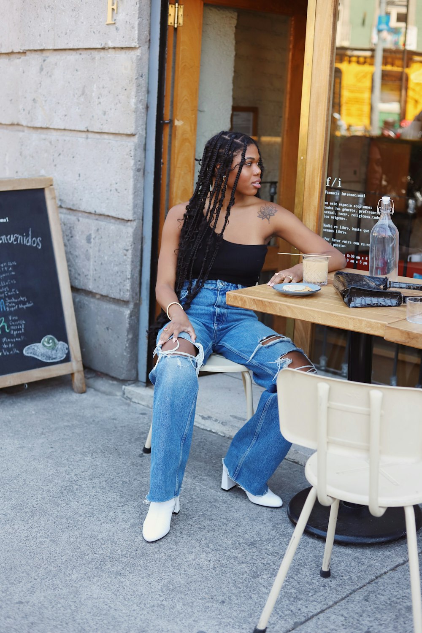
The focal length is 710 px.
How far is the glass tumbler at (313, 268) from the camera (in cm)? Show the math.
Opposite edges: (319, 253), (319, 285)
Physical size ≈ 11.9 cm
Apparent size = 285 - 253 = 32 px
Distance from the camera = focal length * physical size / apparent size = 710 * 11.9 / 32 = 264.0 cm
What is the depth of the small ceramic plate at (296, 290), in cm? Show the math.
Opposite edges: (272, 288), (320, 288)
Physical size ≈ 17.0 cm
Apparent size = 320 - 272 = 48 px
Distance from the camera = focal length * physical size / apparent size = 710 * 17.0 / 48 = 251.5 cm
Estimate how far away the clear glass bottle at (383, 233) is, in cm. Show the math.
Opposite edges: (386, 196), (383, 276)
Physical size ≈ 31.4 cm
Apparent size = sqrt((386 - 383)^2 + (276 - 196)^2) = 80 px
Distance from the camera = focal length * physical size / apparent size = 710 * 31.4 / 80 = 278.7 cm
